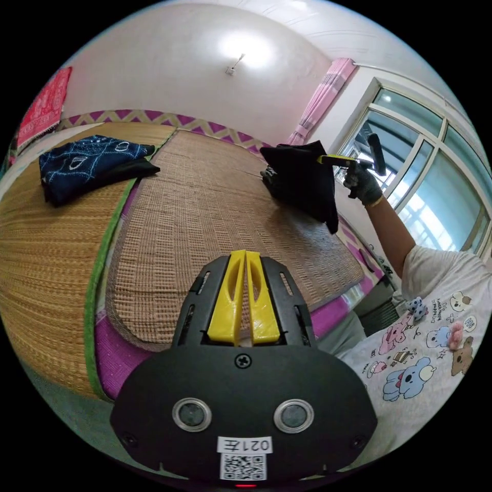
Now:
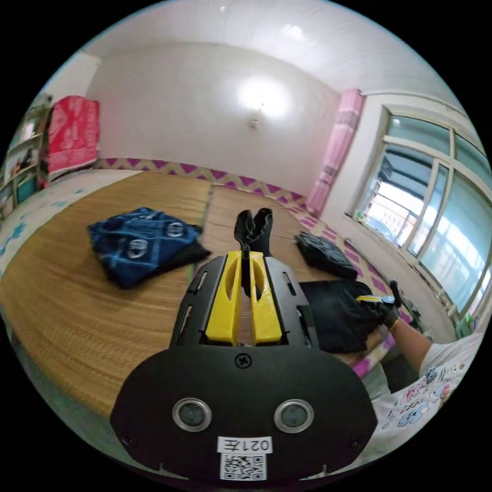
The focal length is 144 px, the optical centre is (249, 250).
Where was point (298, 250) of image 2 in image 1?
[263, 185]
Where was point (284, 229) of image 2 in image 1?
[250, 167]
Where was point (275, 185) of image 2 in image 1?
[246, 133]
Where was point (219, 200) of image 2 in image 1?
[181, 140]
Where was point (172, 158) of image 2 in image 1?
[137, 106]
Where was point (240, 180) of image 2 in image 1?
[209, 126]
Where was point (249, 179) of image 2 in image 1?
[218, 125]
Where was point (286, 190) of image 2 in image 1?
[258, 140]
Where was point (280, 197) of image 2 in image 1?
[250, 146]
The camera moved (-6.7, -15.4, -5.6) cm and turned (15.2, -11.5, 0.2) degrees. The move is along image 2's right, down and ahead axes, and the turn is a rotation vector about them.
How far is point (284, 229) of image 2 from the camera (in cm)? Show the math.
In image 1: (250, 167)
Lens distortion: too large to triangulate
Estimated depth ≈ 106.3 cm
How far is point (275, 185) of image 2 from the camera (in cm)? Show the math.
In image 1: (246, 133)
Lens distortion: too large to triangulate
Estimated depth ≈ 194.1 cm
